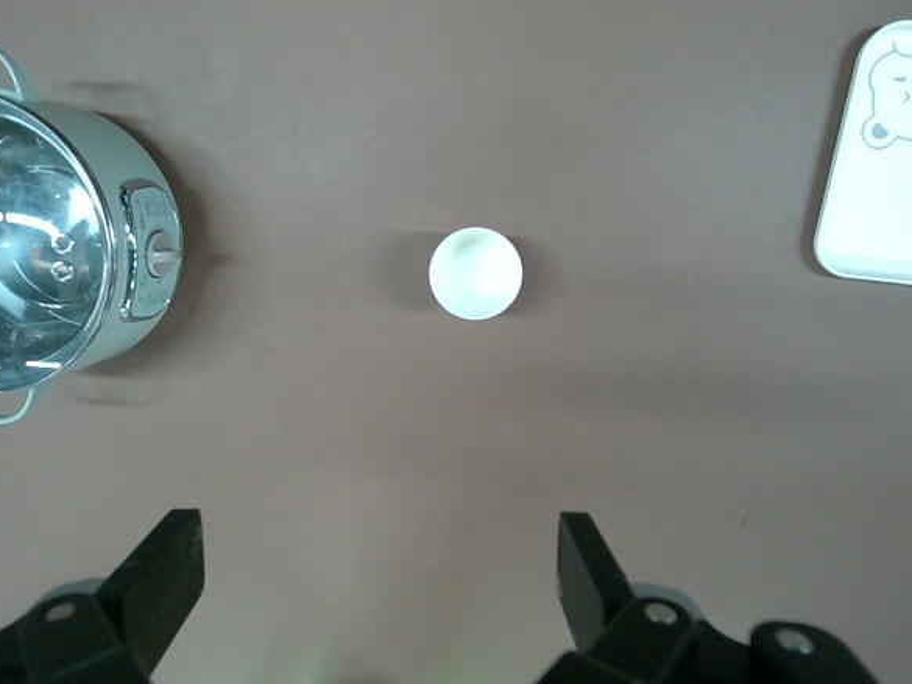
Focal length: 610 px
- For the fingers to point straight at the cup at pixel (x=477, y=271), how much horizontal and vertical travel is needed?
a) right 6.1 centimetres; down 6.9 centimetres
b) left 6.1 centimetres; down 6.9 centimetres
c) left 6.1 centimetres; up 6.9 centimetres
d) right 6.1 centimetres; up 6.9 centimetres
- d
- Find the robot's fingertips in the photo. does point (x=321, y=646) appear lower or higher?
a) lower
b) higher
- a
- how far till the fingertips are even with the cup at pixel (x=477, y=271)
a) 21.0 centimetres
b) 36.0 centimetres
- b
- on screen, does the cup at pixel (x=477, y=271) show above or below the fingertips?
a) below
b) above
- b
